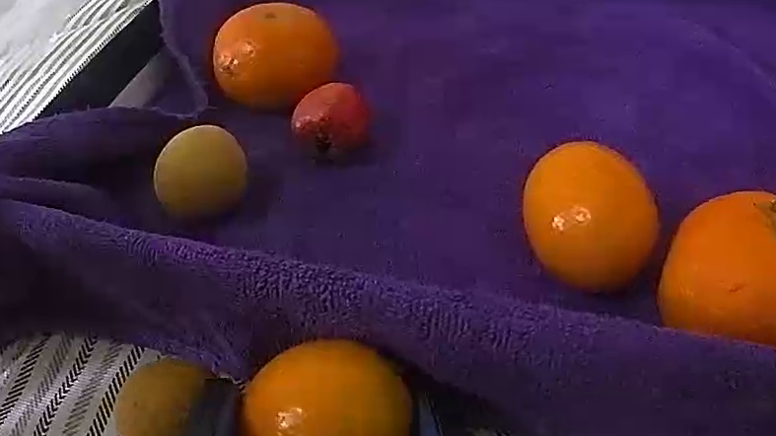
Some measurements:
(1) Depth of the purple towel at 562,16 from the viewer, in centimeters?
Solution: That's 21.6 cm.
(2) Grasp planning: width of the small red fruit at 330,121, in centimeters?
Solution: 2.2 cm
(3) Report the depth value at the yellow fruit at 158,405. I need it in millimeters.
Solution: Somewhere near 122 mm.
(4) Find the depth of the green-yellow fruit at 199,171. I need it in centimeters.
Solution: Looks like 16.2 cm.
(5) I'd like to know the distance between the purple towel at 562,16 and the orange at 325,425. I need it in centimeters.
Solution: Around 19.1 cm, point to point.
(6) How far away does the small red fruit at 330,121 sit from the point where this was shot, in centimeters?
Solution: About 16.9 cm.
